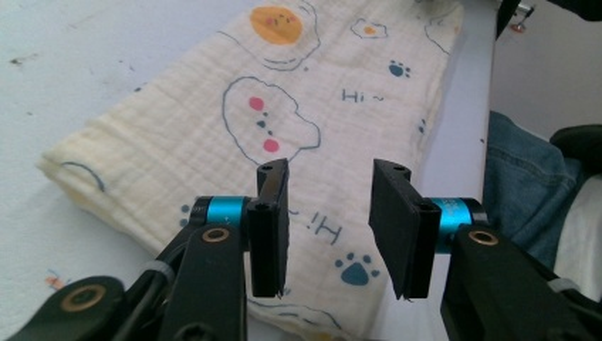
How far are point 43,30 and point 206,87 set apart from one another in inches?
4.80

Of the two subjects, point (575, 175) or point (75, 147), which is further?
point (575, 175)

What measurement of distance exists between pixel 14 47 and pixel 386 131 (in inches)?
8.66

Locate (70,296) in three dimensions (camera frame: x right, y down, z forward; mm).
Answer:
(-40, 22, 53)

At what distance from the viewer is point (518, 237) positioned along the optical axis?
272mm

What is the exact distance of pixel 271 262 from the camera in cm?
7.5

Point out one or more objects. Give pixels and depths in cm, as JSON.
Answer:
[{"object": "cloth", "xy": [284, 93], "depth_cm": 17.8}]

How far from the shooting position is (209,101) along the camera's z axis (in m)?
0.154

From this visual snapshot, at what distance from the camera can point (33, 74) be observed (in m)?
0.166

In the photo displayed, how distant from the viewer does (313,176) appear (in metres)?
0.156

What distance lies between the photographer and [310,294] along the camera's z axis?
0.123 m

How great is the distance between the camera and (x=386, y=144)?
0.177 meters

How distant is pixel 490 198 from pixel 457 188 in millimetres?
166

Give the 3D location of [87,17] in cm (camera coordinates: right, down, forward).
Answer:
(-14.1, -10.1, 20.1)

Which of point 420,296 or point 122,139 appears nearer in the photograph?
point 420,296

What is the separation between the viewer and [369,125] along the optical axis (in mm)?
183

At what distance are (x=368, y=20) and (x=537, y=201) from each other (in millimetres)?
234

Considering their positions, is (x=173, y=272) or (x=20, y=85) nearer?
(x=173, y=272)
